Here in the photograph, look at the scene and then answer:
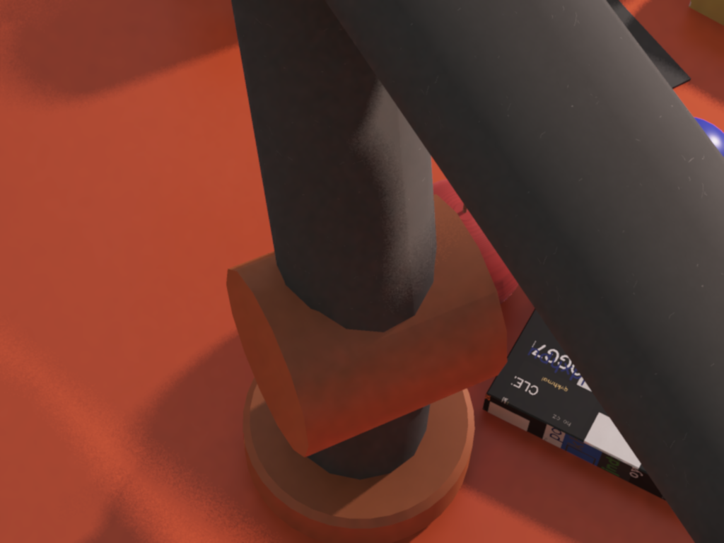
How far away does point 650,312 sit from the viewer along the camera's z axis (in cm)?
42.7

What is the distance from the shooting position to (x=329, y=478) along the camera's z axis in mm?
796

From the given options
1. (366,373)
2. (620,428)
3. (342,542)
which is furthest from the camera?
(342,542)

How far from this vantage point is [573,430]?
83.1cm

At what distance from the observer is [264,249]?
3.005ft

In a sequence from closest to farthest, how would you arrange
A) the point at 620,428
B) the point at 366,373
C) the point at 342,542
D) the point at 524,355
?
the point at 620,428, the point at 366,373, the point at 342,542, the point at 524,355

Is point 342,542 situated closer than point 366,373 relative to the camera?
No

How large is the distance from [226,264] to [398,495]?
201mm

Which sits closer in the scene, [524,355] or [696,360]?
[696,360]

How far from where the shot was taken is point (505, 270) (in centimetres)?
84.4

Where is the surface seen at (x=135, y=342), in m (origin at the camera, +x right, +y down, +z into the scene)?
(-0.137, 0.043, 0.878)

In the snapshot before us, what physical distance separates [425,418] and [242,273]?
157 mm

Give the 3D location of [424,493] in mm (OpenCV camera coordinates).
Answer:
(34, 121, 793)

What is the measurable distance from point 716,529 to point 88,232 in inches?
22.60

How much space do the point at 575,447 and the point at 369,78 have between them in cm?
33.7

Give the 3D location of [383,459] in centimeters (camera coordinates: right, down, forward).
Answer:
(1.2, 10.1, 78.0)

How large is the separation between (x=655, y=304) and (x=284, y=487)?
0.403 m

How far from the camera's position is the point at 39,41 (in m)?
1.002

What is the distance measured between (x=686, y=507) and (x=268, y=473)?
394 mm

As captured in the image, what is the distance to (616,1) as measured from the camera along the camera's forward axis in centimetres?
103.3

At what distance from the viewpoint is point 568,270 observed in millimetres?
440

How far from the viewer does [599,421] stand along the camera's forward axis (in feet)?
2.738
